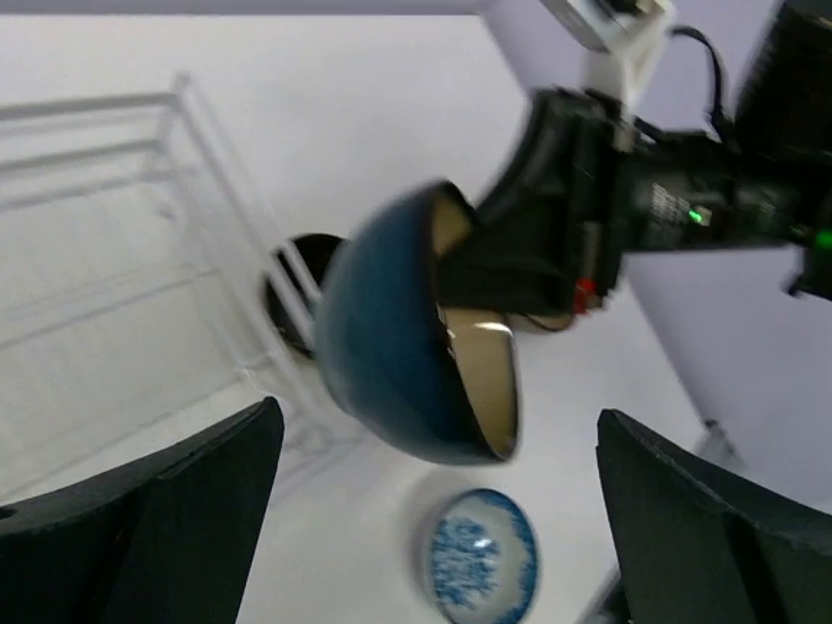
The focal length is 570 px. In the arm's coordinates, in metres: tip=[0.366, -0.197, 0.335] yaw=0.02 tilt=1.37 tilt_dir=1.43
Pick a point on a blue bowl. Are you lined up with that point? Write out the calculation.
Blue bowl: pixel (423, 369)
Where the gripper would land if lowered straight down: (174, 532)
Gap right in the picture ≈ 0.016 m
Gap up in the picture ≈ 0.030 m
Picture right, in the arm's axes = (cos(yaw), sin(yaw)) = (cos(0.02), sin(0.02)) = (1.000, 0.020)
Picture up, in the arm's axes = (-sin(yaw), cos(yaw)) = (-0.020, 1.000)
Move = gap right × picture right + gap up × picture up = 0.016 × (1.000, 0.020) + 0.030 × (-0.020, 1.000) = (0.015, 0.030) m
Goal = tip + move = (0.366, -0.197) + (0.015, 0.030) = (0.381, -0.167) m
Length of the move = √(0.015² + 0.030²) = 0.034 m
Lined up (within 0.02 m)? 0.034 ≥ 0.02, so no
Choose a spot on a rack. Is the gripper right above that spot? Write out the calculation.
Rack: pixel (139, 235)
Where the gripper would land if lowered straight down: (174, 532)
Gap right in the picture ≈ -0.070 m
Gap up in the picture ≈ 0.212 m
Picture right, in the arm's axes = (cos(yaw), sin(yaw)) = (cos(0.02), sin(0.02)) = (1.000, 0.020)
Picture up, in the arm's axes = (-sin(yaw), cos(yaw)) = (-0.020, 1.000)
Move = gap right × picture right + gap up × picture up = -0.070 × (1.000, 0.020) + 0.212 × (-0.020, 1.000) = (-0.074, 0.211) m
Goal = tip + move = (0.366, -0.197) + (-0.074, 0.211) = (0.292, 0.014) m
Length of the move = √((-0.074)² + 0.211²) = 0.224 m
Lined up (within 0.02 m)? 0.224 ≥ 0.02, so no
